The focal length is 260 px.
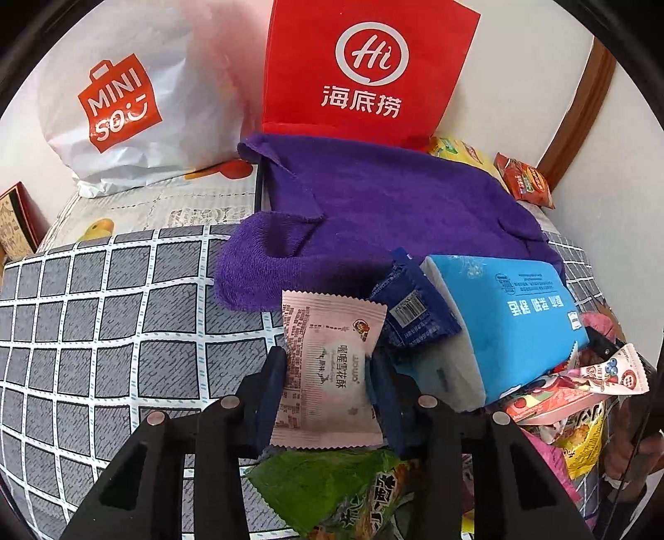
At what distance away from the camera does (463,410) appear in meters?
0.10

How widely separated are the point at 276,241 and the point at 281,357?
0.273ft

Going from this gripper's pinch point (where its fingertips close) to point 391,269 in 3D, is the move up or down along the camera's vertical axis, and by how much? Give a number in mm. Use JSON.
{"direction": "up", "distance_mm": 46}

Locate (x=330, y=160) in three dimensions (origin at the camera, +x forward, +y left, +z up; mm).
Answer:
(270, -4, 148)

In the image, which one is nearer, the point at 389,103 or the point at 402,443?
the point at 402,443

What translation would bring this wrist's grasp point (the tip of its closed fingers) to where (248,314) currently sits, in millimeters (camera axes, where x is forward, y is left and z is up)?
(24, 49, 18)

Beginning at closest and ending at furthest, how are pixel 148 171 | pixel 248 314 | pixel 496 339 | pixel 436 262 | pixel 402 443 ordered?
pixel 402 443 < pixel 496 339 < pixel 436 262 < pixel 248 314 < pixel 148 171

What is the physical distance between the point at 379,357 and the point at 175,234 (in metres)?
0.17

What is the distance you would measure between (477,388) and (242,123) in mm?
337

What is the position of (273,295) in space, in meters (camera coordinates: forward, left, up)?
(0.146, 0.031, -0.004)

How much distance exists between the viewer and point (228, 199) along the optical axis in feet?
0.73

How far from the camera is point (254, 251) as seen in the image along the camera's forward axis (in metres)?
0.14

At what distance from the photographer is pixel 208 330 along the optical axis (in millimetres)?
142

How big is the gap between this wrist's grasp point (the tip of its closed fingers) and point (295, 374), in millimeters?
25

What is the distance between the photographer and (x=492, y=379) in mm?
95

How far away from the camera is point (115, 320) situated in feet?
0.41

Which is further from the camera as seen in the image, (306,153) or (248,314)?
(306,153)

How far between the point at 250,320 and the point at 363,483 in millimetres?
113

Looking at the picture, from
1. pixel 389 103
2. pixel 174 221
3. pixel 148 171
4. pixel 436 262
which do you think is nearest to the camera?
pixel 436 262

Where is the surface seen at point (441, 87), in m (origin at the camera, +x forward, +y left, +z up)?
(0.217, -0.141, 0.249)

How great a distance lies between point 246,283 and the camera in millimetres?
142

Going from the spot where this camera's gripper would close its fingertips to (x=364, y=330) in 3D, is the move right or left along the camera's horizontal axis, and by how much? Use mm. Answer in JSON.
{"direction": "right", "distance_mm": 18}

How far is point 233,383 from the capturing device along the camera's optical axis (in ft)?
0.42

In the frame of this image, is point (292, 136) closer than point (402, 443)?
No

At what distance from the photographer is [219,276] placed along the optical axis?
0.486ft

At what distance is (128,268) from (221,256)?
0.08 metres

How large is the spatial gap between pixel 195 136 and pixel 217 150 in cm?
3.7
